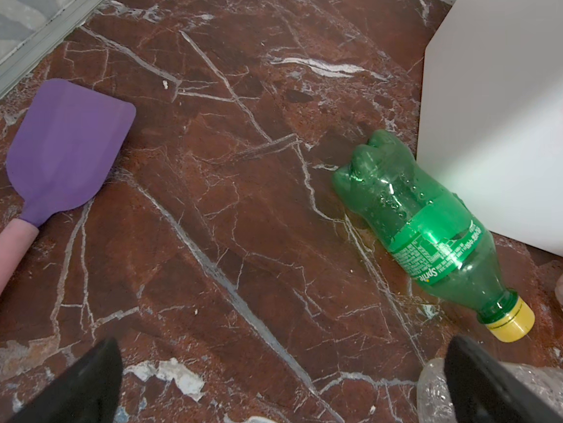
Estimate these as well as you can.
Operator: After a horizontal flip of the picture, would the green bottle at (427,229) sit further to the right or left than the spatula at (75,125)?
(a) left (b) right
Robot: a
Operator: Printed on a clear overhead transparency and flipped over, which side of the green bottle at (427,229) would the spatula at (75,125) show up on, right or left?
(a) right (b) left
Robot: a
